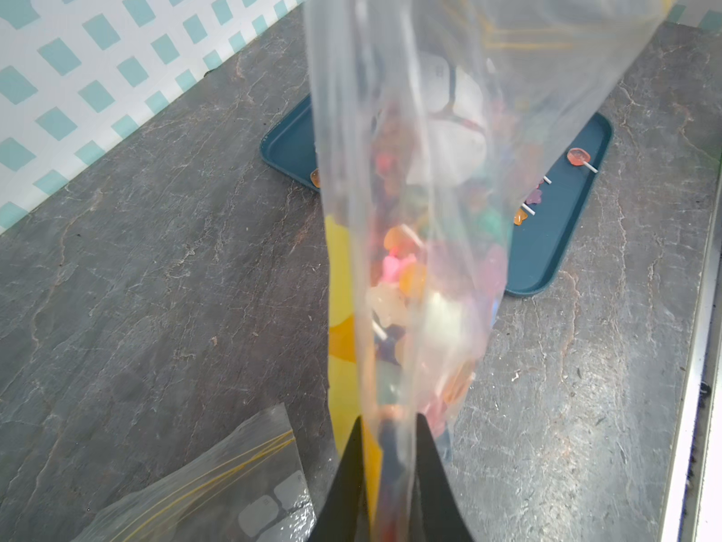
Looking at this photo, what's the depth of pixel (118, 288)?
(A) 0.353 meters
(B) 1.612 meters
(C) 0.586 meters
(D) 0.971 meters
A
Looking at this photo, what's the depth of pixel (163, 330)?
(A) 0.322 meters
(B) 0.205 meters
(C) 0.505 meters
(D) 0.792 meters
A
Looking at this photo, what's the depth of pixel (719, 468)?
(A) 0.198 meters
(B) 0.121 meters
A
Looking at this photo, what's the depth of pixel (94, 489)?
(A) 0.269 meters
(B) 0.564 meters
A
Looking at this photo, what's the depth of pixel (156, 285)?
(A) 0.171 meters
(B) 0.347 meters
B
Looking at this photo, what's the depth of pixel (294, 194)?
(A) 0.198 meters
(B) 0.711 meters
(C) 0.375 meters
C
